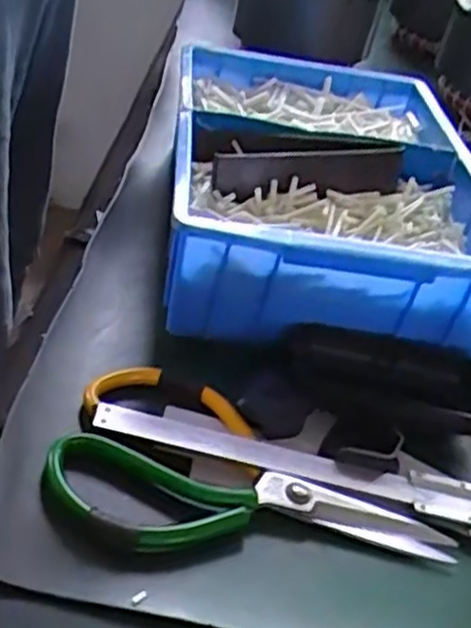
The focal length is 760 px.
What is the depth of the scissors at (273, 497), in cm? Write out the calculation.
Opposite edges: (42, 478), (453, 564)
Actual span across the line of sight ≈ 19.5 cm
Span in pixels = sqrt((453 - 42)^2 + (564 - 478)^2) = 420 px
Depth = focal length * actual span / span in pixels = 760 * 19.5 / 420 = 35.3 cm
